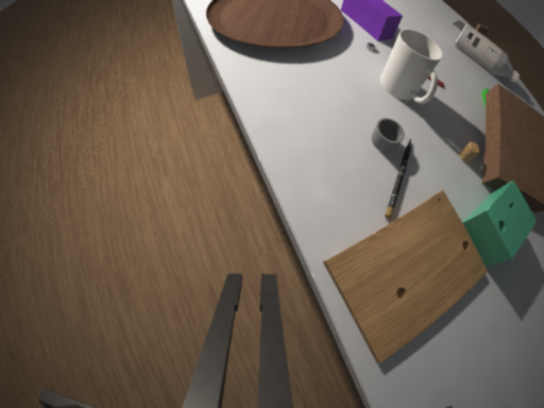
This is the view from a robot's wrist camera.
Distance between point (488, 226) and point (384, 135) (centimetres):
19.6
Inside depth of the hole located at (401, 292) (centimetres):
0.8
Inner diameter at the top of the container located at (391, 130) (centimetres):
3.7
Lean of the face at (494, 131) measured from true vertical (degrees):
1
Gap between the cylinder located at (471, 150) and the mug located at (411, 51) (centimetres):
9.4
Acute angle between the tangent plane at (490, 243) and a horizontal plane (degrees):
90
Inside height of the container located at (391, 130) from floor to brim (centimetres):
2.2
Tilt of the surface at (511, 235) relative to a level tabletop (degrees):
0
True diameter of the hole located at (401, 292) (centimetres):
1.3
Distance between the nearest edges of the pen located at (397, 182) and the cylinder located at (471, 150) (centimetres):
9.8
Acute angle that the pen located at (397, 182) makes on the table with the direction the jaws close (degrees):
63
